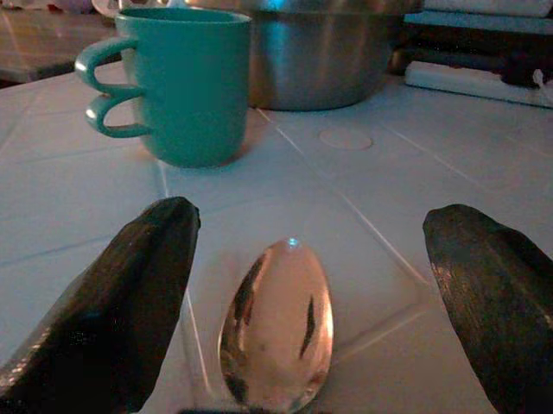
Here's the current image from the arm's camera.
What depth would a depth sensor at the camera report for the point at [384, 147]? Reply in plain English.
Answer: The depth is 11.5 inches.
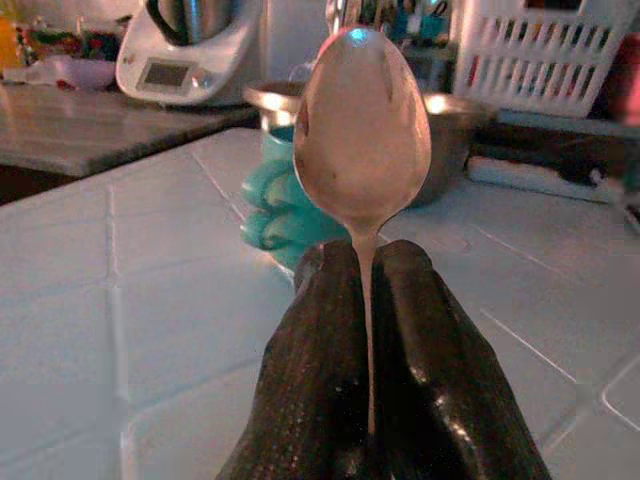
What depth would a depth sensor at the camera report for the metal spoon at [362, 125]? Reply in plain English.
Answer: The depth is 4.7 inches.
